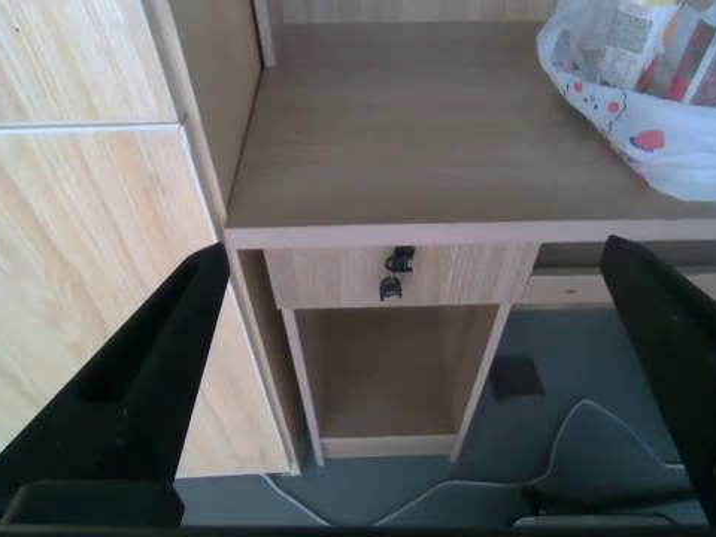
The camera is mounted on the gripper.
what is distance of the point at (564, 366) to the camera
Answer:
1117 millimeters
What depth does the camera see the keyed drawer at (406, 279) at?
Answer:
541 millimeters
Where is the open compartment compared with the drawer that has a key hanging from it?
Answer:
directly under the drawer
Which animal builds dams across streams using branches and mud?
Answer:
the beaver
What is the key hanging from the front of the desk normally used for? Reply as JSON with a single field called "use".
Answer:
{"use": "locking and unlocking"}
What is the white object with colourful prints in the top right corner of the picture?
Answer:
a plastic bag
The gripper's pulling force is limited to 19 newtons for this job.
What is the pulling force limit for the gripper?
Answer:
The pulling force limit is 19 newtons.
